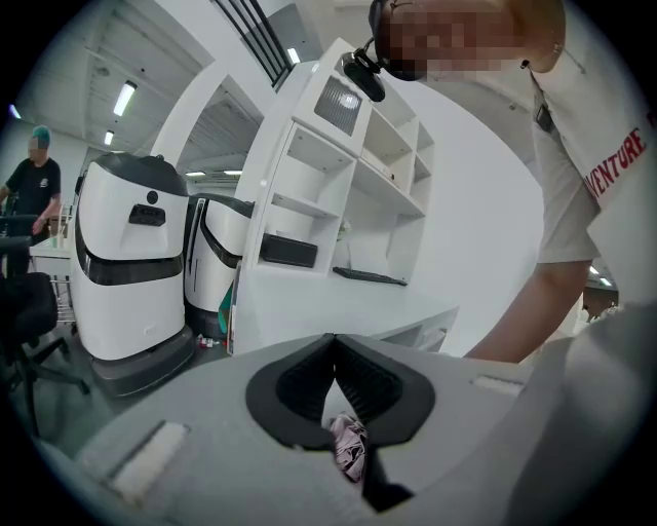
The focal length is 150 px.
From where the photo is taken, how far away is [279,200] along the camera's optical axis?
521 millimetres

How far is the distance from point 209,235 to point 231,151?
3.407m

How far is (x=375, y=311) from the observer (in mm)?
342

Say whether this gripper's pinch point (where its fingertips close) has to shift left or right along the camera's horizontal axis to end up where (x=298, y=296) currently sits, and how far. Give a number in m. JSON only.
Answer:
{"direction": "left", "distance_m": 0.076}

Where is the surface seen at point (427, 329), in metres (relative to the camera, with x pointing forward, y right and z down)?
(0.380, 0.279, 0.200)

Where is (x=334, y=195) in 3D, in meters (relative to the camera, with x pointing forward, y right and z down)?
(0.633, 0.017, -0.273)

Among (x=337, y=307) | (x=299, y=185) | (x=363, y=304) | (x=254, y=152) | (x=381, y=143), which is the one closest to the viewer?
(x=337, y=307)

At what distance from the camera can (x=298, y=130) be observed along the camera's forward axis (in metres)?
0.440

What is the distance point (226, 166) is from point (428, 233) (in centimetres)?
502.7

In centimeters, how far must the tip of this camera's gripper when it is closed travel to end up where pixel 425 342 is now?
47.0

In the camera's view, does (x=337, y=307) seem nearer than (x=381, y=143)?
Yes

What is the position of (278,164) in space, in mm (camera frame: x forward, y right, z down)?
(426, -160, -295)

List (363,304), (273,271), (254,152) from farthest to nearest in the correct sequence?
(254,152), (273,271), (363,304)

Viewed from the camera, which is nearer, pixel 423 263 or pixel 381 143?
pixel 381 143

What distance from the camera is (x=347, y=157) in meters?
0.555

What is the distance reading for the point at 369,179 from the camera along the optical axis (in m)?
0.721

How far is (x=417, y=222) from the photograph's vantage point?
1.011 meters

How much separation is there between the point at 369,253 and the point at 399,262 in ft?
0.823

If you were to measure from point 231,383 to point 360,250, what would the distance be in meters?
1.016

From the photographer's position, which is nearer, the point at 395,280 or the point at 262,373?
the point at 262,373

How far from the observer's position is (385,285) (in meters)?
0.807

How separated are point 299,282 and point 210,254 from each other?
868mm

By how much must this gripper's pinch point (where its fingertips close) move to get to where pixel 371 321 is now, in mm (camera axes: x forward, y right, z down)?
(174, 71, 66)

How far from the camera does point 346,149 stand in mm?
528

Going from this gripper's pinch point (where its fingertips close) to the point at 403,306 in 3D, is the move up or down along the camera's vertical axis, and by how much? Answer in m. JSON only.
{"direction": "down", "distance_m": 0.092}

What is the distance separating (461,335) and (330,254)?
2.857ft

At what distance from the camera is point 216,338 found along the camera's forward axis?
95.4 cm
